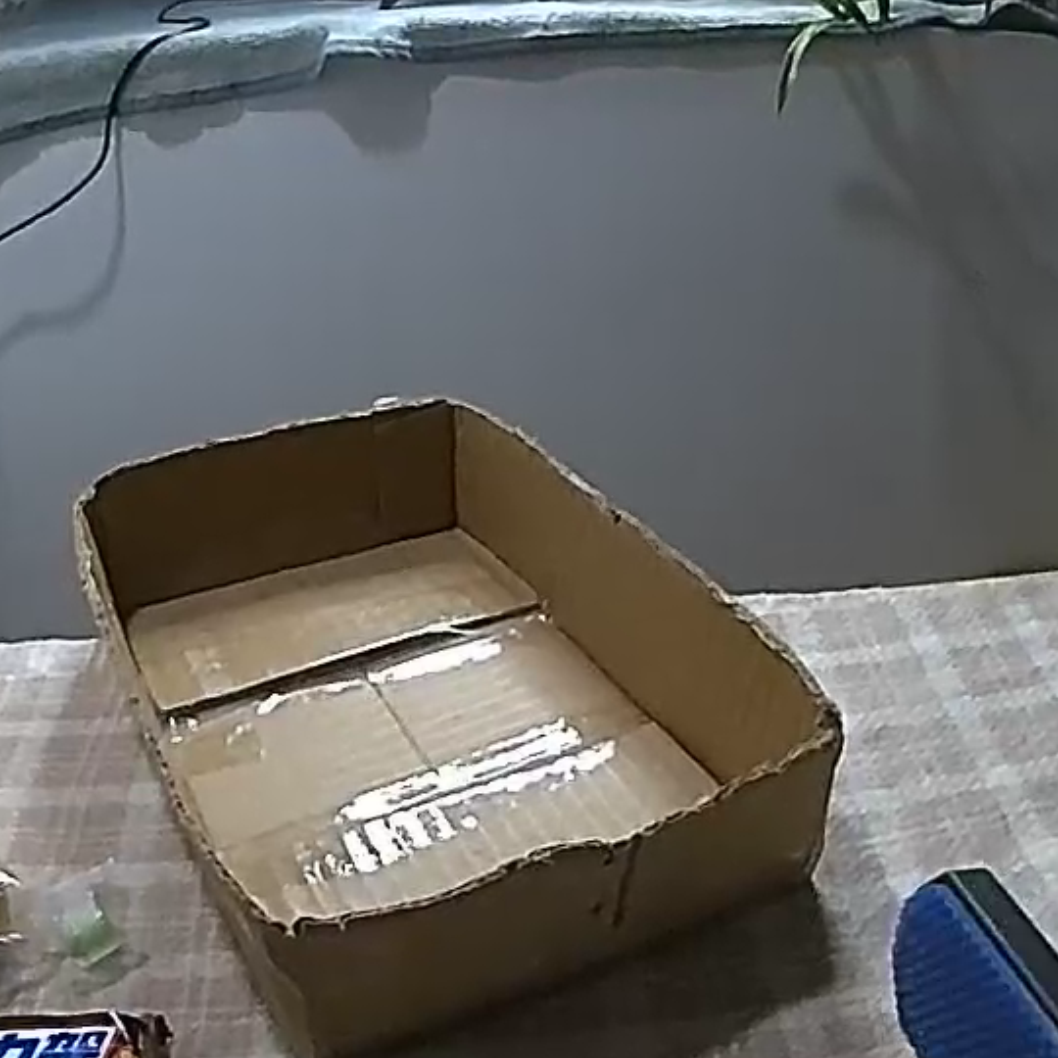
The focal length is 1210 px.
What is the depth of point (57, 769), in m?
0.401
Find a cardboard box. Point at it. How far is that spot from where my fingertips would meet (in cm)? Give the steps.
Where the fingertips would meet: pixel (397, 859), depth ≈ 12.9 cm
Cardboard box: pixel (473, 743), depth ≈ 39.6 cm
Forward = object depth - fingertip depth = 39.6 - 12.9 = 26.7 cm
Right of the fingertips ≈ 2.7 cm
Down from the fingertips ≈ 3.5 cm
Distance = sqrt(forward^2 + right^2 + down^2) = sqrt(26.7^2 + 2.7^2 + 3.5^2) = 27.1 cm
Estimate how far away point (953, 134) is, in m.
0.732
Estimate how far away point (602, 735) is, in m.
0.392
